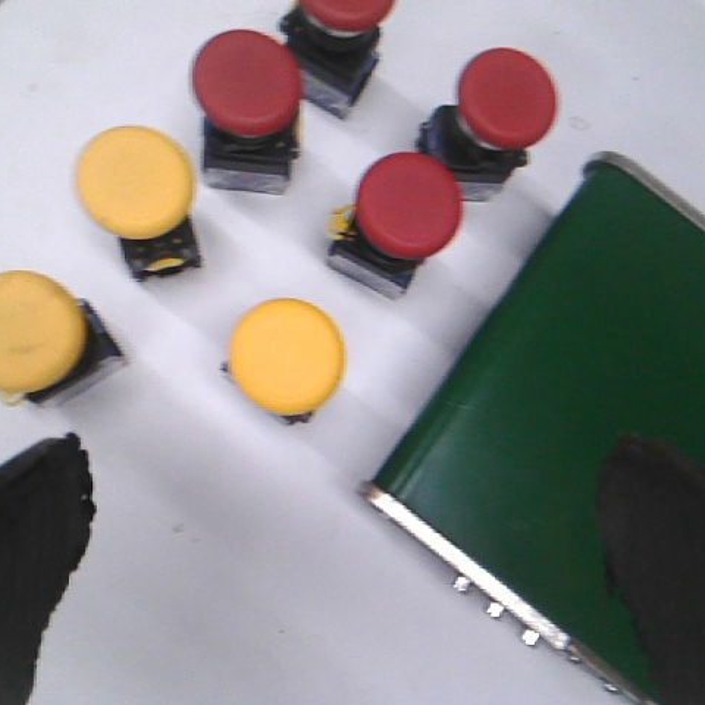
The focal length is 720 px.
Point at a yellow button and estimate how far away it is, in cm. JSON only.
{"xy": [134, 169], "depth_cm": 23.5}
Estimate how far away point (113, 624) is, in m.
0.280
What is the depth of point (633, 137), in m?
0.347
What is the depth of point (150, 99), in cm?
31.8
